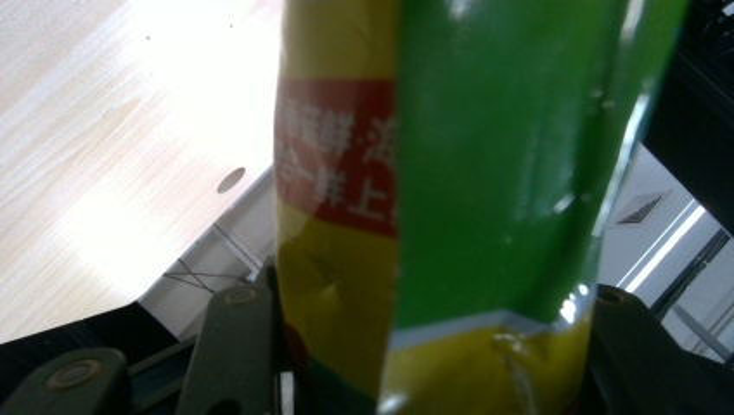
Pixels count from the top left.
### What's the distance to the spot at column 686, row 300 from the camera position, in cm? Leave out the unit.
271.4

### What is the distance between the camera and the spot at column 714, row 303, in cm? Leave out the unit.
267.3

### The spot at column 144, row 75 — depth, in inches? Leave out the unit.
10.6

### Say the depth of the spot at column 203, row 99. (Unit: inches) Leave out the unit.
13.8

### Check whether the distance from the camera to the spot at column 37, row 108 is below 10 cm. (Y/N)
N

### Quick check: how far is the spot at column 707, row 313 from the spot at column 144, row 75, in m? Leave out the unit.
3.648

